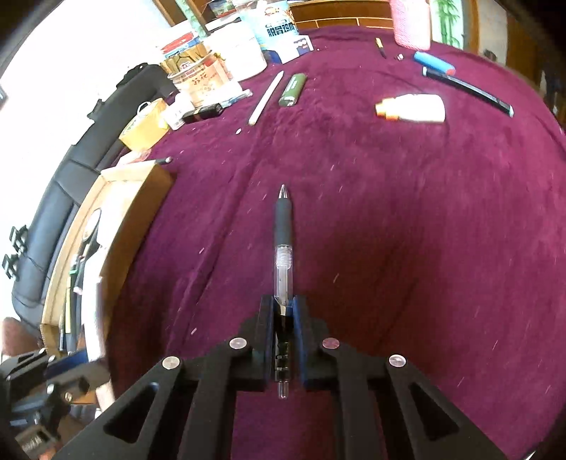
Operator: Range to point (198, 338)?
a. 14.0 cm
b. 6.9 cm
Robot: a.
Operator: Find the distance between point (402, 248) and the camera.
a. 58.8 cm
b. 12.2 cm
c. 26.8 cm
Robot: b.
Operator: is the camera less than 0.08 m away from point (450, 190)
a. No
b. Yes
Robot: a.
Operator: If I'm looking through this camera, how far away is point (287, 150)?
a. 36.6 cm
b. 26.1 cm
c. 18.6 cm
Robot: c.
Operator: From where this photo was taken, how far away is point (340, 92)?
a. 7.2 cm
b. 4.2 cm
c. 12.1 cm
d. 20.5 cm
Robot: d.
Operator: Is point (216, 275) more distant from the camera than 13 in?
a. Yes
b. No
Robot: b.
